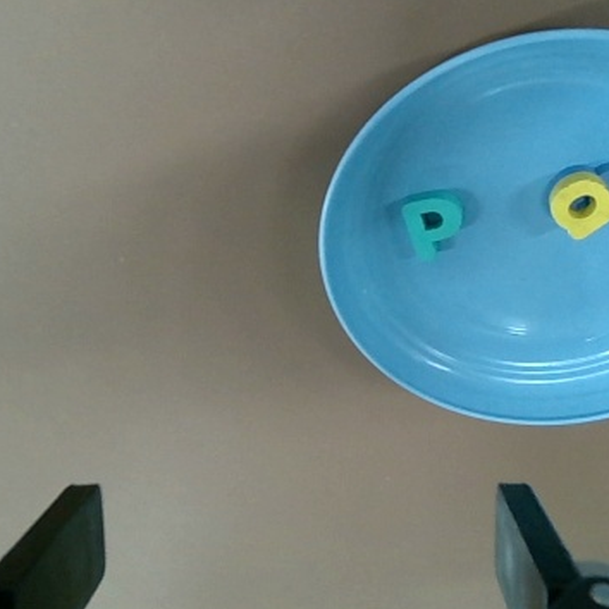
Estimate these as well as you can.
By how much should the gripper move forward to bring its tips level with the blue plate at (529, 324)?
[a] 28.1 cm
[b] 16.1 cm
b

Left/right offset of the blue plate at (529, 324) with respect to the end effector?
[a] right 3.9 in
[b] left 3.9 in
a

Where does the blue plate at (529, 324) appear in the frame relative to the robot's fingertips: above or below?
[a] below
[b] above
b

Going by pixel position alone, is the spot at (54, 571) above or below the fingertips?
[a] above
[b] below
b

